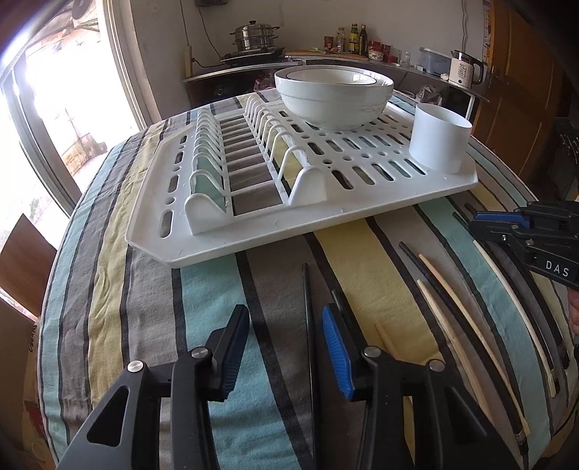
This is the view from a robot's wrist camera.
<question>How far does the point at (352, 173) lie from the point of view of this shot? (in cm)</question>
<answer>19.4</answer>
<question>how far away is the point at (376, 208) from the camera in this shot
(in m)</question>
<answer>0.156</answer>
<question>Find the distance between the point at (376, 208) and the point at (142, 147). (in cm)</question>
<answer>39.7</answer>
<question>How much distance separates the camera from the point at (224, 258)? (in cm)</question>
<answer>15.7</answer>
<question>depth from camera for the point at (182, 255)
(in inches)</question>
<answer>5.7</answer>
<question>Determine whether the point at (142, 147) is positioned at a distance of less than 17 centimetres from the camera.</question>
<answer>No</answer>
